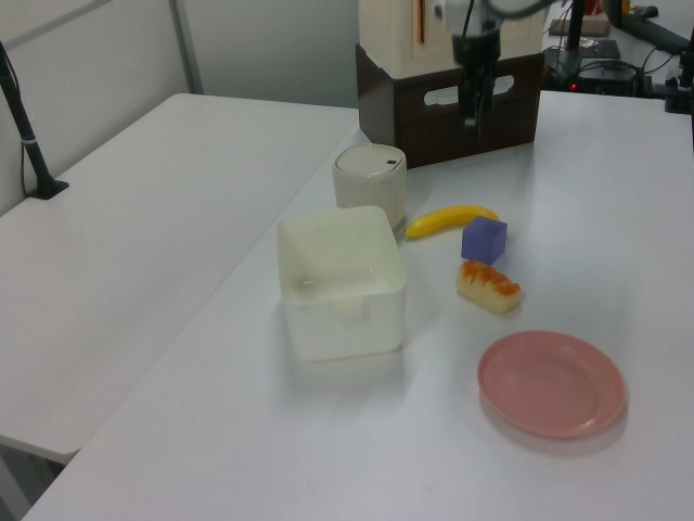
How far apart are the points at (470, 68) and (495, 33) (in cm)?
6.4
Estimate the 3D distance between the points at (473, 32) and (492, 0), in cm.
12.9
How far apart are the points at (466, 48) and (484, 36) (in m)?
0.035
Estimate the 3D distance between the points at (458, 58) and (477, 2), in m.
0.099
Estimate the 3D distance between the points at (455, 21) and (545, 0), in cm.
17.6
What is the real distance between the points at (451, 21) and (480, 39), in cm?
5.4
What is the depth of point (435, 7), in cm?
107.9
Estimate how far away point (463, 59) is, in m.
1.047
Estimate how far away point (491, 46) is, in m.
1.030
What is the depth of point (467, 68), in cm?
105.4
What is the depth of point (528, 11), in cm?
87.7
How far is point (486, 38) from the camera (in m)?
1.023
